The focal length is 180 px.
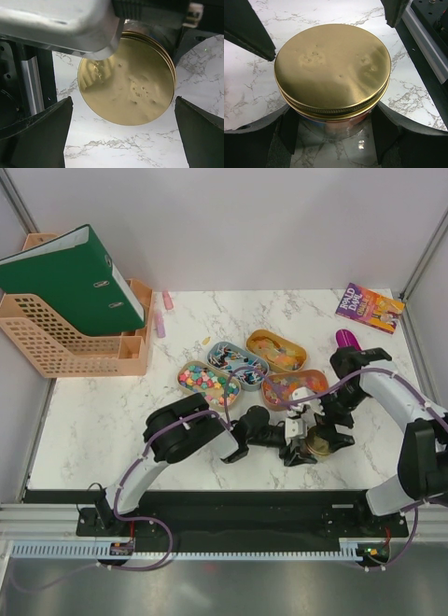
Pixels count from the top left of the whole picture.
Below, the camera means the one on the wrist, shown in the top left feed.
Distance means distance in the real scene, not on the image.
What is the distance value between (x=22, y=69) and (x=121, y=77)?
0.180m

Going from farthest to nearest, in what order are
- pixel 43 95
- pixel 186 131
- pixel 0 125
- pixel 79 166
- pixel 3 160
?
pixel 79 166, pixel 43 95, pixel 0 125, pixel 186 131, pixel 3 160

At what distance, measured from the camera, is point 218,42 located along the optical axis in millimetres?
178

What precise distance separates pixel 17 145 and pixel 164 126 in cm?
19.7

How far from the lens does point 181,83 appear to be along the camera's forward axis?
20.8 cm

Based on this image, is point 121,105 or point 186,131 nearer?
point 186,131

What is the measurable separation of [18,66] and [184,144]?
233mm

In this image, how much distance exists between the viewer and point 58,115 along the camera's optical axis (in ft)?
0.402

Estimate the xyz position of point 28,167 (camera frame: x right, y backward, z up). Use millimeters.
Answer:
(-38, -87, -39)

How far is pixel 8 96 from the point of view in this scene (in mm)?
266

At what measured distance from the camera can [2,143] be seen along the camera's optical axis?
7.0cm

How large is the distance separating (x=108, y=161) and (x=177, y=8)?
0.298 metres

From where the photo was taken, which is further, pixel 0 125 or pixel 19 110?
pixel 19 110

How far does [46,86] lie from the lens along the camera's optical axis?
0.287 metres

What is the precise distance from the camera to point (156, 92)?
145mm

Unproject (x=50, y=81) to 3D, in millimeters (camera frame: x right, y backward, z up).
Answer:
(-92, -279, 4)

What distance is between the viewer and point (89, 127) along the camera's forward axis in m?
0.278

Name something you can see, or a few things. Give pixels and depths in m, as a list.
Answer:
- lid (126,81): 0.147 m
